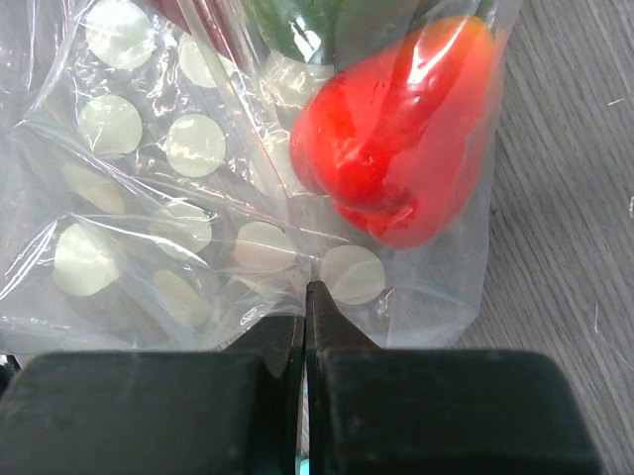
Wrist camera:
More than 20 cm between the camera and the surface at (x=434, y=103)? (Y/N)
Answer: N.
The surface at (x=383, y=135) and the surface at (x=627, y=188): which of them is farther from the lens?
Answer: The surface at (x=627, y=188).
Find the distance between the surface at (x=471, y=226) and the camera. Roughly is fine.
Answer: 16 cm.
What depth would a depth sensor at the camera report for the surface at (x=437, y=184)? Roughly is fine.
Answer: 12 cm.
